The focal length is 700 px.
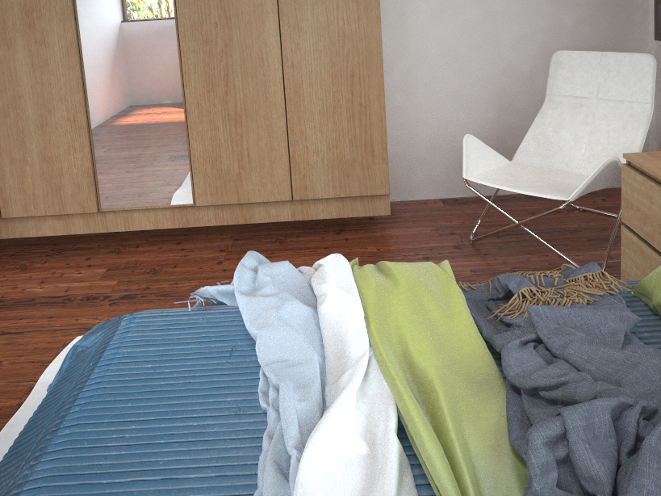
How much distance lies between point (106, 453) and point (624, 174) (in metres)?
1.91

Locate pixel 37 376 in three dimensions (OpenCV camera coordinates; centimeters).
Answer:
(-94, 40, 239)

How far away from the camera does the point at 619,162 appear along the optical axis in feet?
8.66

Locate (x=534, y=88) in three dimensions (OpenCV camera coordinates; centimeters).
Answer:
(107, -82, 360)

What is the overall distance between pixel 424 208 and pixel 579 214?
0.76 meters

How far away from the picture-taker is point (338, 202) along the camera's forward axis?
3.24 meters

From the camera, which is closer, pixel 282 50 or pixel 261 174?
pixel 282 50

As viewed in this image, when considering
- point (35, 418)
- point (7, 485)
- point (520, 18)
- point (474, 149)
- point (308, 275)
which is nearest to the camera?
point (7, 485)

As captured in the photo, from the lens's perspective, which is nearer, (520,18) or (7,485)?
(7,485)

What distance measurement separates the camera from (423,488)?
4.39 ft

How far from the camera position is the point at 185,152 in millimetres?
3131

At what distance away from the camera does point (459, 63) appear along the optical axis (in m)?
3.56

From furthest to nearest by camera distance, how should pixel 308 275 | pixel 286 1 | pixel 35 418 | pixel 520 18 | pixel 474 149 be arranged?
1. pixel 520 18
2. pixel 474 149
3. pixel 286 1
4. pixel 308 275
5. pixel 35 418

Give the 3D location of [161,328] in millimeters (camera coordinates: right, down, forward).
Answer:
(-449, 207, 1962)

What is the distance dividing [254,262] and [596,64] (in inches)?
75.9

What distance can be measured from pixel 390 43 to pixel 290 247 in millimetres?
1172

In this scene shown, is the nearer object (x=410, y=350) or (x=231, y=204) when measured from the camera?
(x=410, y=350)

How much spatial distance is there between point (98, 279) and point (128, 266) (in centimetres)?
16

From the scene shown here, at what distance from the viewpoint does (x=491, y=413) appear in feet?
4.61

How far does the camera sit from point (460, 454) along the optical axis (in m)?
1.28

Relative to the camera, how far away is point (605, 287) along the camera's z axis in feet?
6.04

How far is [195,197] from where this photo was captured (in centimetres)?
319

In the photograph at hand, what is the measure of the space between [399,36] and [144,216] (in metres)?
1.54
